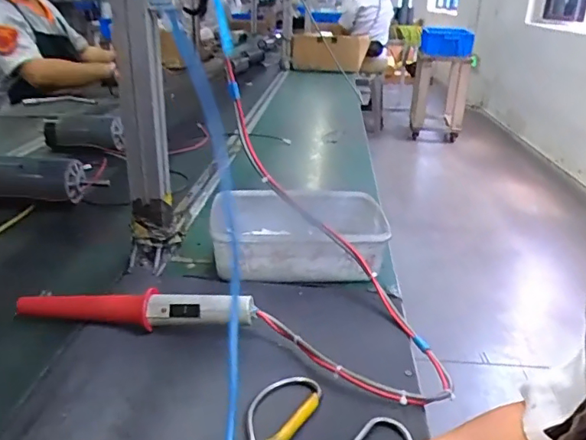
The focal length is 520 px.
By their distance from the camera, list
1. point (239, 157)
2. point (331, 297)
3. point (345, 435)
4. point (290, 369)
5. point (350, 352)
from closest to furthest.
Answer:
point (345, 435) < point (290, 369) < point (350, 352) < point (331, 297) < point (239, 157)

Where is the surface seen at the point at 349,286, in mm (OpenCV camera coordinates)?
(69, 82, 640)

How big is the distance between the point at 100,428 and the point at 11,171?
2.010 ft

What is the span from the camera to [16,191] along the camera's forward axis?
88.1 cm

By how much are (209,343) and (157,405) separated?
8.5 cm

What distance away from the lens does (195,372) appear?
483 mm

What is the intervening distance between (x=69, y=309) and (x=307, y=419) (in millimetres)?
285

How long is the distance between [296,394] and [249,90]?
6.447 feet

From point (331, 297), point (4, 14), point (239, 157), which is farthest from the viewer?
point (4, 14)

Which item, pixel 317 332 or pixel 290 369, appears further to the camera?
pixel 317 332

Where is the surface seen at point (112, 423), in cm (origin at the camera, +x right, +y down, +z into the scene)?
(-14.7, 16.5, 42.0)

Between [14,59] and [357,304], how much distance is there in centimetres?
208.5

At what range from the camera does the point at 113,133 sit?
122.0cm

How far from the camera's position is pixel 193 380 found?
18.63 inches

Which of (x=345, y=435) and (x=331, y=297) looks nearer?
(x=345, y=435)

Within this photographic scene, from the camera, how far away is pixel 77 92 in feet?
6.421

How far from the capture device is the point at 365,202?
2.416 feet

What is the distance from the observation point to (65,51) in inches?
84.83

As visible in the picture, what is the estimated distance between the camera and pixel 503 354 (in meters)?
1.681

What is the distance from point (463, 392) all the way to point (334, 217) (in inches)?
40.73

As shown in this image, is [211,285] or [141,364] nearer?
[141,364]

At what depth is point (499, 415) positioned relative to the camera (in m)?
0.350

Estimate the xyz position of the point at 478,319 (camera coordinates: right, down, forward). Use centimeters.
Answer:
(75.9, 40.7, 212.0)
